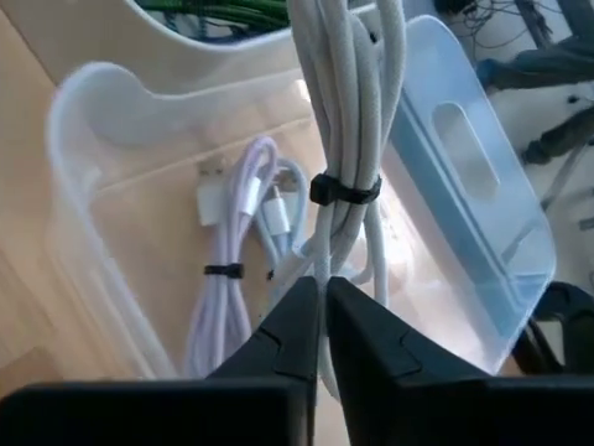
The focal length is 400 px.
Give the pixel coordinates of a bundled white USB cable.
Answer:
[342, 149]

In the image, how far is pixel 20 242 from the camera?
14.2cm

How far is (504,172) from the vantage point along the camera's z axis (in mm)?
213

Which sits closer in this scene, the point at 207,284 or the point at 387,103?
the point at 387,103

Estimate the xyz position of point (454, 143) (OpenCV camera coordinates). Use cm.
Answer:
(8.8, -4.4, 22.4)

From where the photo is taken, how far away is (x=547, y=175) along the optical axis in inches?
109.02

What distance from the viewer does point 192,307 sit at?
17.2cm

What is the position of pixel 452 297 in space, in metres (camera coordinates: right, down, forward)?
(0.109, 0.053, 0.283)

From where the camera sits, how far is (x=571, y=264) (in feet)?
8.751

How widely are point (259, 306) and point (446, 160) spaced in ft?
0.447

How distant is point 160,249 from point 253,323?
52 mm

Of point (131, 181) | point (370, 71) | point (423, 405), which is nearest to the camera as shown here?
point (423, 405)

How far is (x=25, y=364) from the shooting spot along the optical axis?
13.4 centimetres

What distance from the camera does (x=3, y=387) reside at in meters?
0.129

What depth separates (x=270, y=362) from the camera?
0.062m

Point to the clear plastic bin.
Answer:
(479,186)

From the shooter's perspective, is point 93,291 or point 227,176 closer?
point 93,291

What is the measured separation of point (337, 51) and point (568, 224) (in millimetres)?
3309

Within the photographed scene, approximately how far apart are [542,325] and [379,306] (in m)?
0.321
